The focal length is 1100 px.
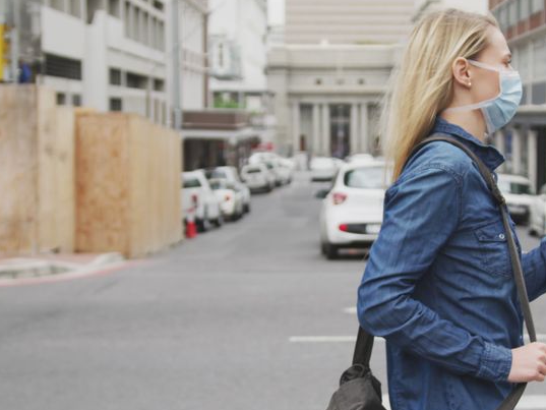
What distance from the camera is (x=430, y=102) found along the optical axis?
2.82m

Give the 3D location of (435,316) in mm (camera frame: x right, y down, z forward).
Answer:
(390, 269, 2632)

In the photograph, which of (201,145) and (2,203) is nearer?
(2,203)

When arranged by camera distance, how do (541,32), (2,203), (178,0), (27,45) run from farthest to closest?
1. (178,0)
2. (541,32)
3. (27,45)
4. (2,203)

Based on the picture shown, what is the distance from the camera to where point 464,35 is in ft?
9.23

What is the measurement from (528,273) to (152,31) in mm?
56151

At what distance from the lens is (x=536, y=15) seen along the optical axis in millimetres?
55428

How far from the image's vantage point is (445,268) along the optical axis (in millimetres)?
2710

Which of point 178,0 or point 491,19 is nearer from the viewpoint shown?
point 491,19

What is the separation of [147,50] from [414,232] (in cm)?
5393

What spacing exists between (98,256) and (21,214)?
138cm

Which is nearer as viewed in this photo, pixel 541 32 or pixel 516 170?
pixel 541 32

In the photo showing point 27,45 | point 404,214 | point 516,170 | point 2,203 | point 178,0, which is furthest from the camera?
point 178,0

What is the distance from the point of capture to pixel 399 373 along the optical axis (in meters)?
2.78

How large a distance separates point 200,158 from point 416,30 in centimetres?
7320

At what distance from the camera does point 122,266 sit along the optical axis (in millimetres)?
17853

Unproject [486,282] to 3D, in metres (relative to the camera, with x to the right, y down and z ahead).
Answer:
(0.53, 0.19, 2.72)

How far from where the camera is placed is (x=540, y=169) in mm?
52727

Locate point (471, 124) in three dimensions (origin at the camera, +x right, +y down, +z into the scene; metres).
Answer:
(0.52, -0.21, 2.88)

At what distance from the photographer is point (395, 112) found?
9.56 feet

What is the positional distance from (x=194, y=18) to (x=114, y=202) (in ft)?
199

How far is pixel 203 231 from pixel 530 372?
29.9m

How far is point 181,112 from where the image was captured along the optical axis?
61515 mm
